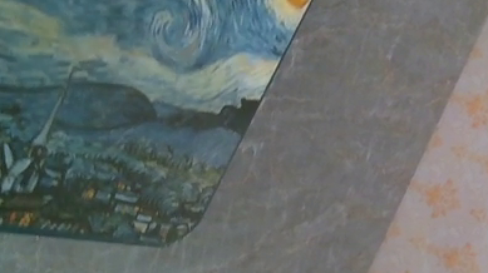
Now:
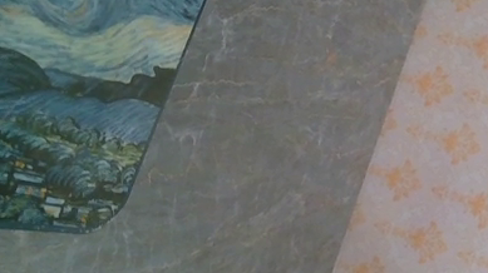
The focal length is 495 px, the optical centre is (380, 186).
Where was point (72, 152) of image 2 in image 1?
[163, 175]
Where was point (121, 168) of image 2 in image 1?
[201, 189]
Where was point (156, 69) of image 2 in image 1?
[242, 101]
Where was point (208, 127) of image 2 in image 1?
[269, 139]
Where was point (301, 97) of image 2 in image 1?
[356, 113]
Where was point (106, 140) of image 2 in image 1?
[192, 165]
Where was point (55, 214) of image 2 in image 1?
[142, 230]
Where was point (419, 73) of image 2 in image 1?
[469, 94]
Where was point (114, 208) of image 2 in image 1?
[191, 225]
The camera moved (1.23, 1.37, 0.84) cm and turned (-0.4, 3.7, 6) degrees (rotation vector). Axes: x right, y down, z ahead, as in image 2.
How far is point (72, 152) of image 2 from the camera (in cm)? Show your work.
Same point in image 1: (163, 175)
Lens distortion: small
Without the rotation = (163, 175) rotated by (0.4, -3.7, -6) degrees = (124, 196)
Shift in x = 124 − 72 = 52 px
Pixels from centre = 124 − 380 = -256 px
Depth = (focal length × move right − pixels from centre × move ahead) ÷ shift = (495 × 1.23 − (-256) × 0.84) ÷ 52 = (608.85 − (-215.04)) ÷ 52 = 823.89 ÷ 52 = 15.8 cm
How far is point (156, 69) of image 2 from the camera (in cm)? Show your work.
Same point in image 1: (242, 101)
Lens distortion: small
Without the rotation = (242, 101) rotated by (0.4, -3.7, -6) degrees = (198, 113)
Shift in y = 113 − 69 = 44 px
Pixels from centre = 113 − 186 = -73 px
Depth = (focal length × move down − pixels from centre × move ahead) ÷ shift = (495 × 1.37 − (-73) × 0.84) ÷ 44 = (678.15 − (-61.32)) ÷ 44 = 739.47 ÷ 44 = 16.8 cm
